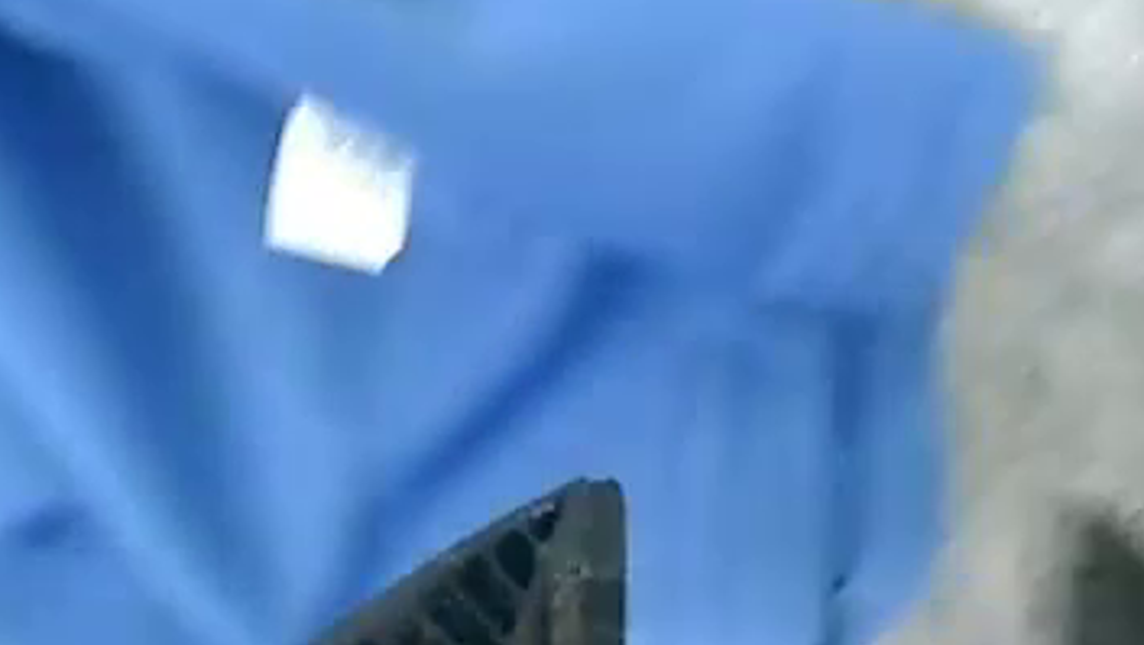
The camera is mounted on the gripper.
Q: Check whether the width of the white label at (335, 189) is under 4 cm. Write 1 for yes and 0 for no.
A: 1
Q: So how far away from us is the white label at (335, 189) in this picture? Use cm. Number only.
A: 18.8
